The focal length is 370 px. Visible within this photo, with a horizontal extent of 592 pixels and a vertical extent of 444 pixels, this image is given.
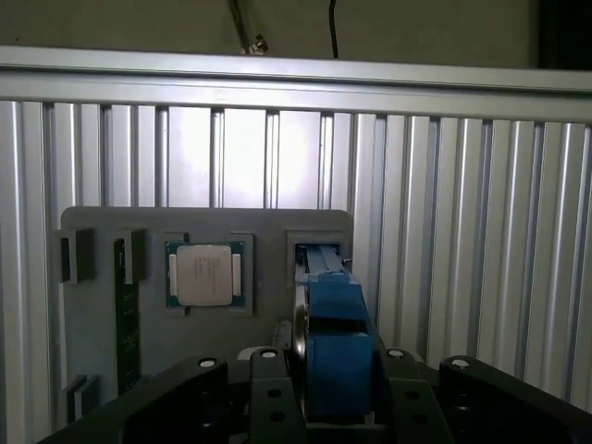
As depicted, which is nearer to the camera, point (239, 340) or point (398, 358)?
point (398, 358)

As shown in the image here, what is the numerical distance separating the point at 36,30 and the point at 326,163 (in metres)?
1.129

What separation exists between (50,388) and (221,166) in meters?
0.209

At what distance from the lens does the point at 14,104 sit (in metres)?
0.252

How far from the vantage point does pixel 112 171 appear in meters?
0.260

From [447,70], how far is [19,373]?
0.384m

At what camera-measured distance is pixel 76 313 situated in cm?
25.9

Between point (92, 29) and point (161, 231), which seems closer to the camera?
point (161, 231)

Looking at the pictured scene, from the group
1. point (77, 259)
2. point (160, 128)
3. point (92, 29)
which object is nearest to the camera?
point (77, 259)

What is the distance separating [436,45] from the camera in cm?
100.1

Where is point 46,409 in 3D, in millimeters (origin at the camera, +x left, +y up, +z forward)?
(188, -137, 271)

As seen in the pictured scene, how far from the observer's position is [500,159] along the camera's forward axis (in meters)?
0.269

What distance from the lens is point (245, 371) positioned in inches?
4.36

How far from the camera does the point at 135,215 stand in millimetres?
252

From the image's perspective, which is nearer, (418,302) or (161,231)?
(161,231)

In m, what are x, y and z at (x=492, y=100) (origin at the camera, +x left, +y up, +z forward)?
(-0.144, 0.093, 0.266)

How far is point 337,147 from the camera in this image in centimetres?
26.3

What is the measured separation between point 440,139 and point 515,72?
0.239 ft

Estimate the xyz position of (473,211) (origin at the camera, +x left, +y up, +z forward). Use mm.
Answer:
(-132, 11, 271)

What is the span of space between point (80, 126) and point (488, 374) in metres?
0.281

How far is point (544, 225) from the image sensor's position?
0.902ft

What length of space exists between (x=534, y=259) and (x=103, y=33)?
114.2cm

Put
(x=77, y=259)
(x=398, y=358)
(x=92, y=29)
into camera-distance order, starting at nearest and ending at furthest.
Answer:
(x=398, y=358), (x=77, y=259), (x=92, y=29)
